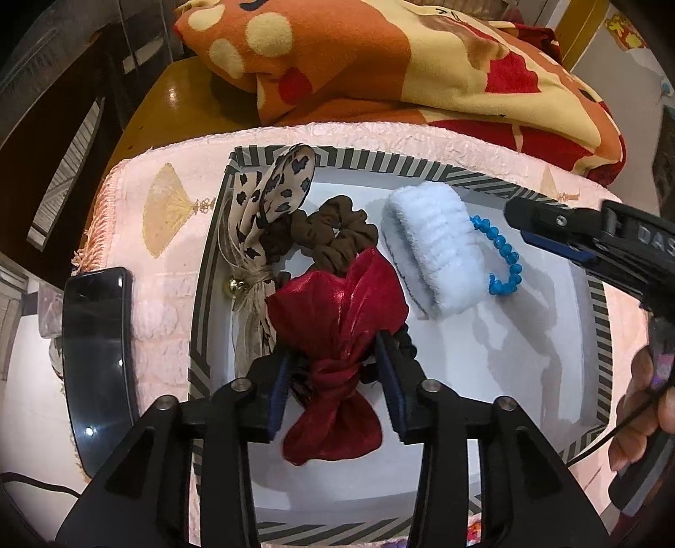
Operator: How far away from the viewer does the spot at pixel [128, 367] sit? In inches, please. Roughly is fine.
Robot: 5 in
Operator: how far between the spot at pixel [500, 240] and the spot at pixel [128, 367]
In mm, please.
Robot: 284 mm
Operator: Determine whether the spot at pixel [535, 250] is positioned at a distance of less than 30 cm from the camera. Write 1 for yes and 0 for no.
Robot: 1
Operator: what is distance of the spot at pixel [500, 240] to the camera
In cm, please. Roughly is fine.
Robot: 18 cm
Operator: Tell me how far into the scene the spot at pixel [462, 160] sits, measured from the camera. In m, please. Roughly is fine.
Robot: 0.18 m
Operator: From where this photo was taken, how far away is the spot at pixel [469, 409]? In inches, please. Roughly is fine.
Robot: 3 in
